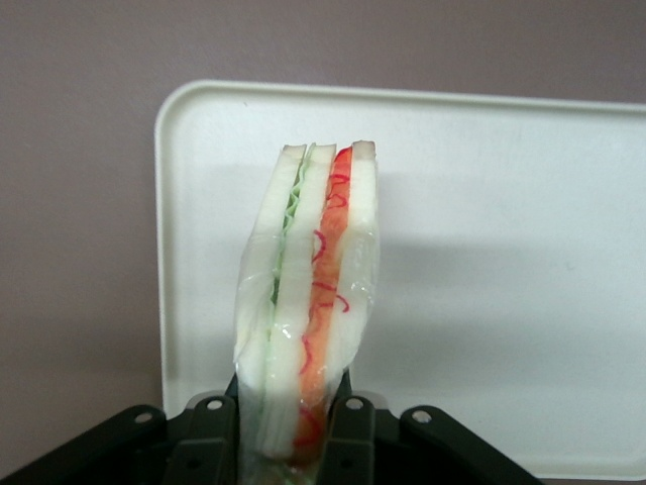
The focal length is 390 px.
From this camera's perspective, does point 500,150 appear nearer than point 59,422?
Yes

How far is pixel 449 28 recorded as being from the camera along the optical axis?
0.806 ft

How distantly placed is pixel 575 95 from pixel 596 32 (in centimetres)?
3.9

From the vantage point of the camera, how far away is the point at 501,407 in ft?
0.950

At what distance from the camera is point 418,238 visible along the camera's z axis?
267mm

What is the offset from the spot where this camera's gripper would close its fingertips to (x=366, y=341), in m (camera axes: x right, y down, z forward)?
(0.041, 0.014, 0.114)

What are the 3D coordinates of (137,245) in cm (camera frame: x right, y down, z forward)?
(-12.8, -0.2, 26.6)

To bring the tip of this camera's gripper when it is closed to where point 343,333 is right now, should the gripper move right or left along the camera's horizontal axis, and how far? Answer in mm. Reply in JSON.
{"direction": "right", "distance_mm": 18}

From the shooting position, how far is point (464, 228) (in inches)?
10.51

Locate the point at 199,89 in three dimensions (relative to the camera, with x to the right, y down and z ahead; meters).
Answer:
(-0.079, -0.099, 0.245)

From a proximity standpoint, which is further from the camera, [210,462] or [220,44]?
[220,44]

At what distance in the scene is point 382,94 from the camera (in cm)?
24.7

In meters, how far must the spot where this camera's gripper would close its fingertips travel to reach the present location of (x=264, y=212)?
0.069

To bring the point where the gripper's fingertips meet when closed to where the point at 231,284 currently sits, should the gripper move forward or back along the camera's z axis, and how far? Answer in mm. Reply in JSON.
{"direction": "forward", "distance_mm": 106}

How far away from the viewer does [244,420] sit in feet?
0.408

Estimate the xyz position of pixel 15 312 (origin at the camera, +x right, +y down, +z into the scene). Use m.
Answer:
(-0.217, 0.045, 0.272)

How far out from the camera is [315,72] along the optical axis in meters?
0.249

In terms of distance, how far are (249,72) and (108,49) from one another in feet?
0.293

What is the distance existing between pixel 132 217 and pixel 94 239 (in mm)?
31

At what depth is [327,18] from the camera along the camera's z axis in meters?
0.243

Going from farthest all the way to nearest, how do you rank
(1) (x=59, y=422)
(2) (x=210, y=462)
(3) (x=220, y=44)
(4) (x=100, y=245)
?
(1) (x=59, y=422) > (4) (x=100, y=245) > (3) (x=220, y=44) > (2) (x=210, y=462)

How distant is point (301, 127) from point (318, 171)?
3.33 inches

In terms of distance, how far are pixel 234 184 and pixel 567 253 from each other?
0.768 ft

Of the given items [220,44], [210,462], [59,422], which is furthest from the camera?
[59,422]

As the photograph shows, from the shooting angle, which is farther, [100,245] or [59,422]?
[59,422]

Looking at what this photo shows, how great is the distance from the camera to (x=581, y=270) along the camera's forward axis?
0.900 feet

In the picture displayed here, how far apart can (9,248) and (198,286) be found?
0.130 meters
